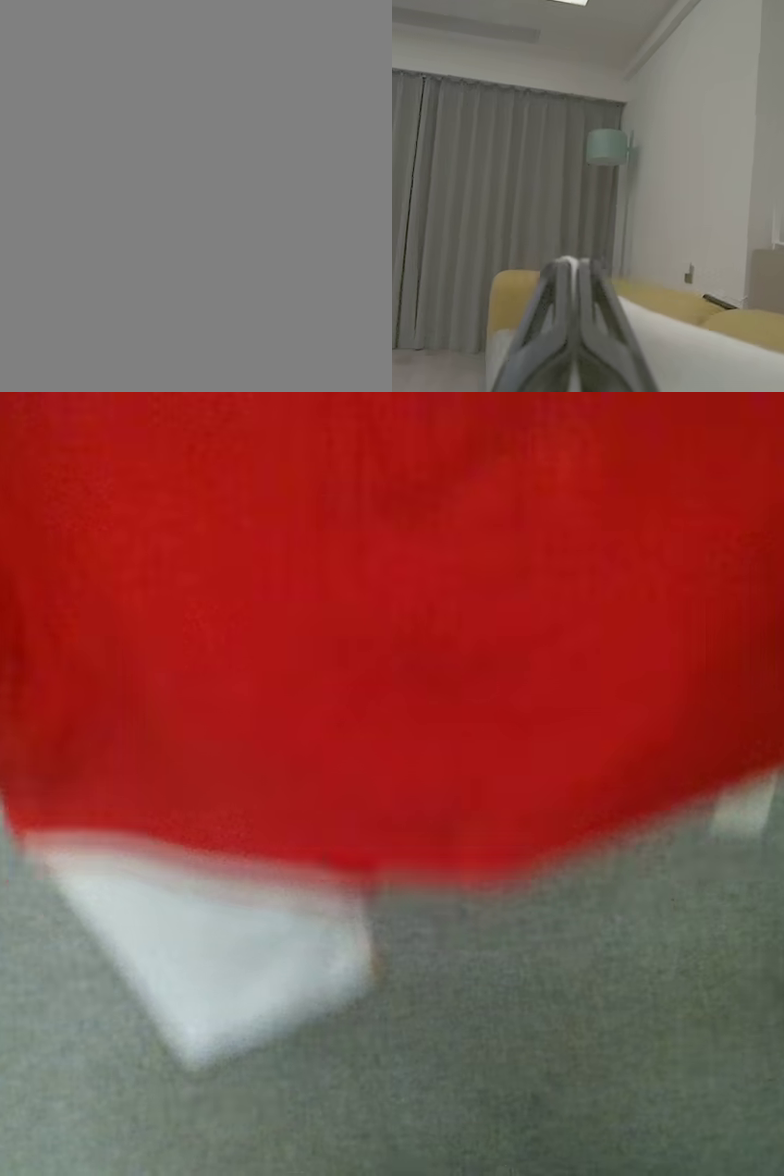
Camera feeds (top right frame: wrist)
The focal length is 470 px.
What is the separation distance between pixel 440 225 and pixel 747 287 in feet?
7.637

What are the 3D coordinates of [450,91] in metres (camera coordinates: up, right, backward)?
(0.776, -1.032, -3.542)

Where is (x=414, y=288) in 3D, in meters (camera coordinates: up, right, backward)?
(-0.672, -1.260, -3.319)

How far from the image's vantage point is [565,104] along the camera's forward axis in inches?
147.53

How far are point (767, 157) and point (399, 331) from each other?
271.4cm

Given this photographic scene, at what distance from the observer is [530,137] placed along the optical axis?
143.67 inches

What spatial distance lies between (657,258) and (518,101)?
1695 mm

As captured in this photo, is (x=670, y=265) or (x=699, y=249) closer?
(x=699, y=249)

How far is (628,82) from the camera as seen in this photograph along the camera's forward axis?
12.496 ft

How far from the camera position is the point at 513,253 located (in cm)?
351.8

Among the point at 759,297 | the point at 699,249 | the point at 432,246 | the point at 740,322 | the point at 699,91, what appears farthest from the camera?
the point at 432,246

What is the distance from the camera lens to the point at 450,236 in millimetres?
3424

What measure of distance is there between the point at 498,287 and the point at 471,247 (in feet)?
2.566

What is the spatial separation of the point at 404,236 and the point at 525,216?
2.928 ft

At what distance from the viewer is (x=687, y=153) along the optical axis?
254.5cm

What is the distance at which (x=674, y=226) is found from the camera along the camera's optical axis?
2.577m

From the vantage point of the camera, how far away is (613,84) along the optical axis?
3.818m

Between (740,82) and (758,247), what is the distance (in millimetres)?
727

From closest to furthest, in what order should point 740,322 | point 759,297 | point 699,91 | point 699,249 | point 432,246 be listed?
point 740,322 → point 759,297 → point 699,249 → point 699,91 → point 432,246

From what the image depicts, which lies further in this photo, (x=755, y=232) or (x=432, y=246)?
(x=432, y=246)

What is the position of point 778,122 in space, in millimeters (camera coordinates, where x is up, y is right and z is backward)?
(293, 762, -1938)

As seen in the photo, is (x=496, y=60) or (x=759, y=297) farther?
(x=496, y=60)

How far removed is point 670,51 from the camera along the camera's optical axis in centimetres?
297.6
